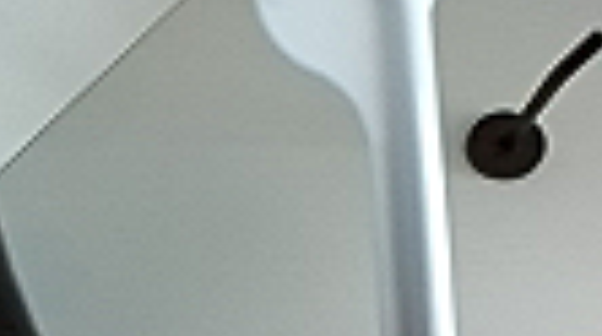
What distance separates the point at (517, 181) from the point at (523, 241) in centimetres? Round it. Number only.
3
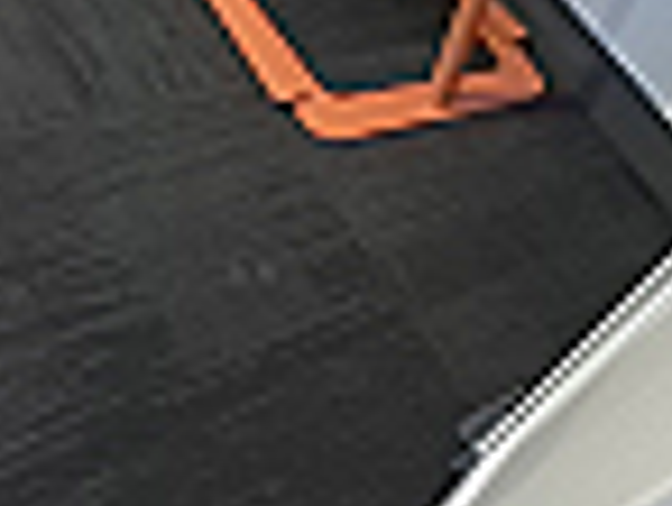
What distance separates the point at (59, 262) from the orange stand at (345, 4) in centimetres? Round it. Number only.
56
